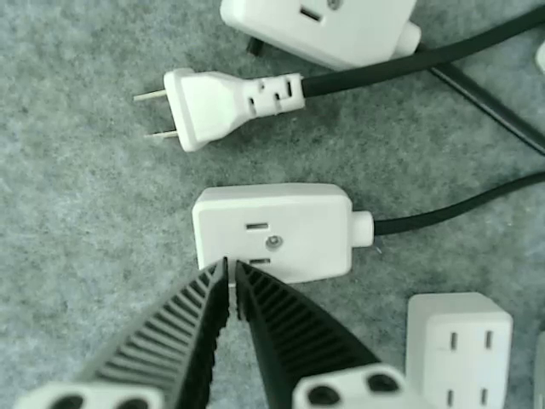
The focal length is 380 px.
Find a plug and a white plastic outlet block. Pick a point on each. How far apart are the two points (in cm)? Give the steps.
Plug: at (295, 230), depth ~ 12.0 cm
White plastic outlet block: at (339, 34), depth ~ 10.4 cm
Gap across the image ~ 5.5 cm
Depth gap = 12.0 - 10.4 = 1.6 cm
Straight-line distance = sqrt(gap across the image**2 + depth gap**2) = sqrt(5.5**2 + 1.6**2) = 5.7 cm
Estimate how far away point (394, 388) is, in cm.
7.5
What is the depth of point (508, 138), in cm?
13.4
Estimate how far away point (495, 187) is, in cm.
13.8
